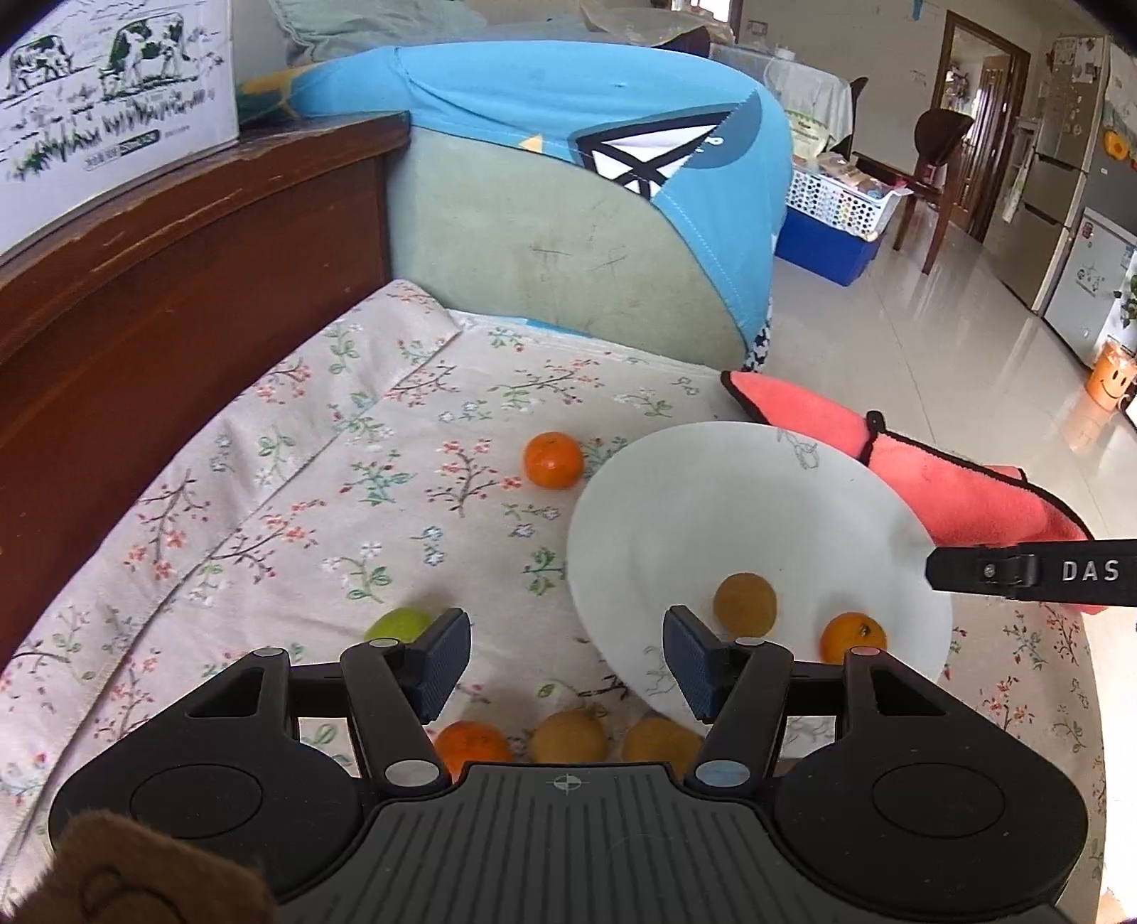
If the orange at (x=554, y=460) were shoved sideways into the brown round fruit at (x=744, y=598), which side of the orange at (x=554, y=460) would take the hit, left or right, as the camera sees it? Answer: right
To bring the brown round fruit at (x=744, y=598) to the middle of the view, should the viewport pan right or left? Answer: right
